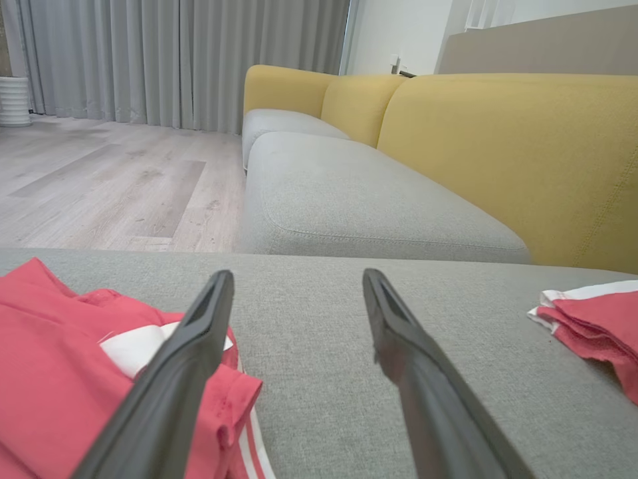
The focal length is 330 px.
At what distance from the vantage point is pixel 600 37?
95.2 cm

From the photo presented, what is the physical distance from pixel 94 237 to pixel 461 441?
1.260 metres

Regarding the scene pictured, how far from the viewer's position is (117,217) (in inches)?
47.76

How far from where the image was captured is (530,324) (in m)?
0.303

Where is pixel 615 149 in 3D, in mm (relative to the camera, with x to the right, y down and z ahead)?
(539, -164, 612)

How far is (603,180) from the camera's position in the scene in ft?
2.058

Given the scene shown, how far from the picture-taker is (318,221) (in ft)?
1.876

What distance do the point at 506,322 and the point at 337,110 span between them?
2118 mm

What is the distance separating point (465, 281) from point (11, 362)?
0.392 metres

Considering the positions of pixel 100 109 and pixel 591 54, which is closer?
pixel 591 54

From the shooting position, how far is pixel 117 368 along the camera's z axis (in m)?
0.139

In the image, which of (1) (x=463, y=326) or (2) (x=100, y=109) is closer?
(1) (x=463, y=326)

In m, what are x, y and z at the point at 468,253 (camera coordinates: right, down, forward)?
(0.276, 0.026, 0.618)

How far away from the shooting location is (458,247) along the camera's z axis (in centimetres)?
61.3

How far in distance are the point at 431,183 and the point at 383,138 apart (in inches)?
27.67

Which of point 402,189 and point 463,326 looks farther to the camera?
point 402,189

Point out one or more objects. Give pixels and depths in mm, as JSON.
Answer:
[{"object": "garment", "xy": [635, 339], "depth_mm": 239}, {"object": "wooden floor", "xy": [36, 192], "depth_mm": 1291}]

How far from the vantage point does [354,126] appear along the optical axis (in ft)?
6.089
